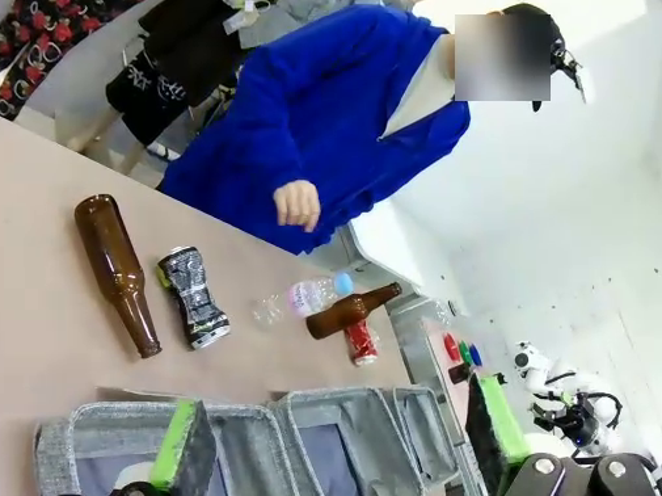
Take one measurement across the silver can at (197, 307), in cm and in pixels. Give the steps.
Real size ≈ 12.6 cm
Endpoints: (173, 251), (213, 341)
Size in pixels = sqrt((213 - 173)^2 + (341 - 251)^2) = 98 px
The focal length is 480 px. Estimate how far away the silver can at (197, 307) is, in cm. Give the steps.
Depth = focal length * real size / size in pixels = 480 * 12.6 / 98 = 61.7 cm
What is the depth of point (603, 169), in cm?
275.4
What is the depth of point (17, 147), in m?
0.474
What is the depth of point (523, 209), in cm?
305.5
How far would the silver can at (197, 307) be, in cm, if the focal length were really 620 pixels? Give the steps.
Depth = focal length * real size / size in pixels = 620 * 12.6 / 98 = 79.7 cm
